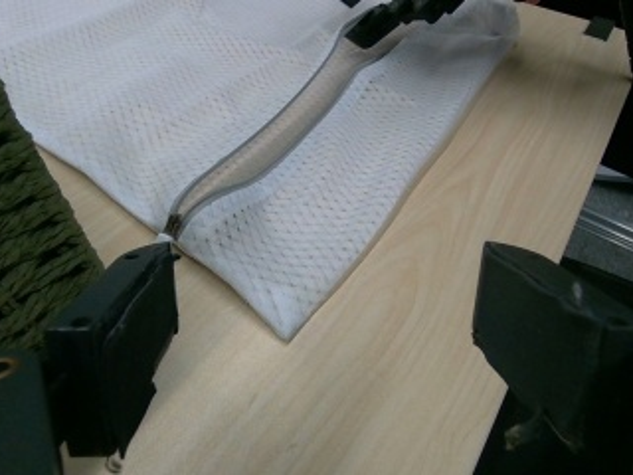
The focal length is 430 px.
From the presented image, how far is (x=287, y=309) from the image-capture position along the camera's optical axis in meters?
0.197

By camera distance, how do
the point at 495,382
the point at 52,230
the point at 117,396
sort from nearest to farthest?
the point at 117,396, the point at 52,230, the point at 495,382

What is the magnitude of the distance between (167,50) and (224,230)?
0.657ft

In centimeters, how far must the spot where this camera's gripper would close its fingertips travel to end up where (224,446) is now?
9.2

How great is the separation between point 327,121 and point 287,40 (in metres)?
0.117

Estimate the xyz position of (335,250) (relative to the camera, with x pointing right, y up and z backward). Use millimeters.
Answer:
(9, -7, -223)

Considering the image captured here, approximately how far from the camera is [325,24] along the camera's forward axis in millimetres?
382

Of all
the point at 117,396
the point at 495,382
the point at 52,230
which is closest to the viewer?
the point at 117,396

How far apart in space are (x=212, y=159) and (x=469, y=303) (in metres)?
0.163

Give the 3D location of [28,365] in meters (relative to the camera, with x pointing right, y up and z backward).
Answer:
(-0.043, -0.019, -0.061)

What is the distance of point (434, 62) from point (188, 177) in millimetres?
223

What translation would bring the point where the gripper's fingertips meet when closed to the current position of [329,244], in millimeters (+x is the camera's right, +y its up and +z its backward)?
(3, 4, -111)

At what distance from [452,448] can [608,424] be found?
0.116 meters

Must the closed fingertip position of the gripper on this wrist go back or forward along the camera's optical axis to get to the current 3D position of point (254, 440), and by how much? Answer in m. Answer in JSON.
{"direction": "forward", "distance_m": 0.048}

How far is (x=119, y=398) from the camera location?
2.68 inches

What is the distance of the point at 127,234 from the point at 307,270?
95 mm

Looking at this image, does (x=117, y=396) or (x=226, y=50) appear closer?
(x=117, y=396)

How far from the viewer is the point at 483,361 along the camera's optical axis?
195 mm

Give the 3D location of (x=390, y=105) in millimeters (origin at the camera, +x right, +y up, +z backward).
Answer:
(52, 92, -305)

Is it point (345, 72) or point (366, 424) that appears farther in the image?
point (345, 72)

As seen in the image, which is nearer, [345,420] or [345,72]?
[345,420]

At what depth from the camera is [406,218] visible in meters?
0.245

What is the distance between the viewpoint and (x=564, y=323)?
0.232ft

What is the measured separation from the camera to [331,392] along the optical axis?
17.7 centimetres

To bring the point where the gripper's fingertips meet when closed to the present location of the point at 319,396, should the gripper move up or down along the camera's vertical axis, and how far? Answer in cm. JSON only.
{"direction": "down", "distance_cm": 5.8}

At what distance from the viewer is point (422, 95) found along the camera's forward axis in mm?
316

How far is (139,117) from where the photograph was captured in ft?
0.895
